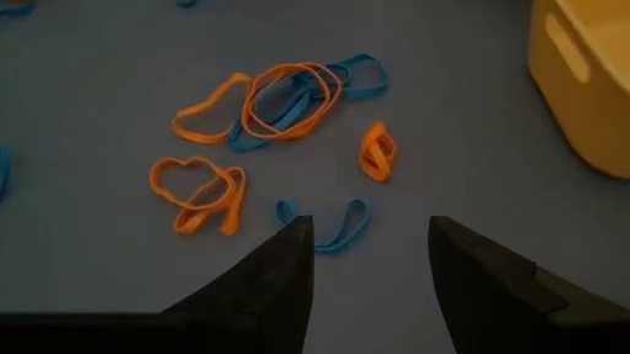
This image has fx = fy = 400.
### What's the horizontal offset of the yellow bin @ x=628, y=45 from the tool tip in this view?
About 0.189 m right.

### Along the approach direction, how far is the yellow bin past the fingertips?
Around 0.188 m forward.

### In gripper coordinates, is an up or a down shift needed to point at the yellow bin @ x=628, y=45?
Move the gripper up.

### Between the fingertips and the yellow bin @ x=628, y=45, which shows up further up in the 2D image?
In the 2D image, the yellow bin @ x=628, y=45 appears further up.

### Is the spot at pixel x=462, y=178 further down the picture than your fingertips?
No.

